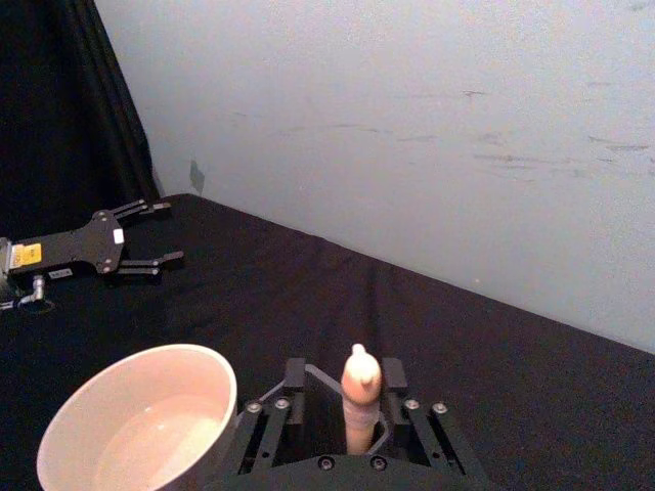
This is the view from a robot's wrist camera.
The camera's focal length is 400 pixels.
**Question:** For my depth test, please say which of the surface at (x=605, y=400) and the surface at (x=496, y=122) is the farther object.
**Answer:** The surface at (x=496, y=122)

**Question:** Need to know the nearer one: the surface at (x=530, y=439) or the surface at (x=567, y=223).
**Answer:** The surface at (x=530, y=439)

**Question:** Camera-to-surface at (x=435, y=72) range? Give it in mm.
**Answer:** About 391 mm

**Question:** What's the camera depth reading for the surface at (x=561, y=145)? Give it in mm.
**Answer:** About 341 mm

